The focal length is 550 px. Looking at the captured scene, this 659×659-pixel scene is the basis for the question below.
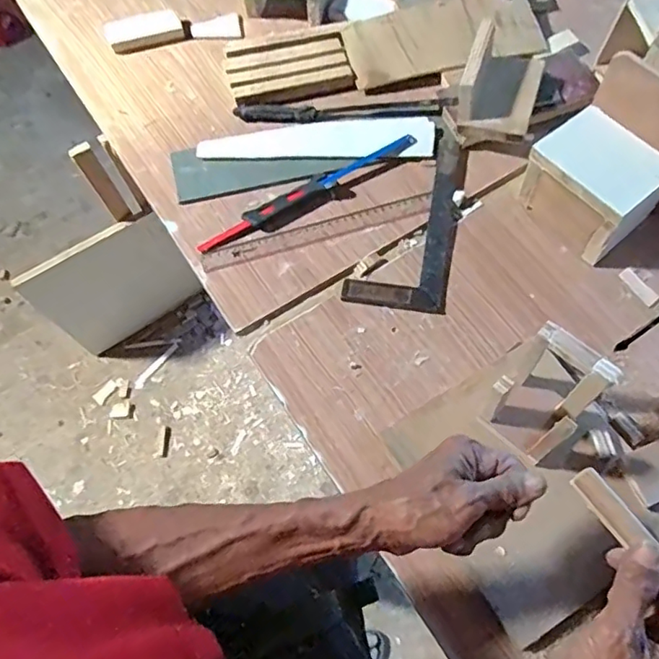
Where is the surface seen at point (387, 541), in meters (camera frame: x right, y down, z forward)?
(0.039, 0.141, 0.357)

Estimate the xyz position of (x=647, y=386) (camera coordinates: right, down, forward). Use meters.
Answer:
(0.345, 0.062, 0.575)

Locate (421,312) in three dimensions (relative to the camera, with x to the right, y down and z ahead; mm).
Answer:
(107, -18, 634)

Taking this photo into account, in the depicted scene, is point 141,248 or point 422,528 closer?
point 422,528

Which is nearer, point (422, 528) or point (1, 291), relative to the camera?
point (422, 528)

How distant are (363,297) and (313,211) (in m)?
0.138

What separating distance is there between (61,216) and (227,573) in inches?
64.86

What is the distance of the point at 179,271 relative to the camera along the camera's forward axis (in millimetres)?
1524

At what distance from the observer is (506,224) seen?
0.693 m

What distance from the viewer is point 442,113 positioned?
0.755 meters

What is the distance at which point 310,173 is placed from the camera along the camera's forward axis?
2.388ft

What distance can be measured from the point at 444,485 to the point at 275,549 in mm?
120

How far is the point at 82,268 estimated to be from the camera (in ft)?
5.129

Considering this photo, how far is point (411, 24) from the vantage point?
79.8cm

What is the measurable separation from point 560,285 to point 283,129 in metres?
0.417

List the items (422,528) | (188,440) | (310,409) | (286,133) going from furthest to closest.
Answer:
1. (188,440)
2. (286,133)
3. (310,409)
4. (422,528)

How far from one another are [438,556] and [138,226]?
1.270 meters

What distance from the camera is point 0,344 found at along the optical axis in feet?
5.130

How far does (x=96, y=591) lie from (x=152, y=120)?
677 millimetres

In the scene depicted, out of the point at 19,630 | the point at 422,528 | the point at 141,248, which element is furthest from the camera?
the point at 141,248

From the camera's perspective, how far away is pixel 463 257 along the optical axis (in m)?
0.667

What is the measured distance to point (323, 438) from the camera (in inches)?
22.84

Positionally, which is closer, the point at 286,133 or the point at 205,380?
the point at 286,133
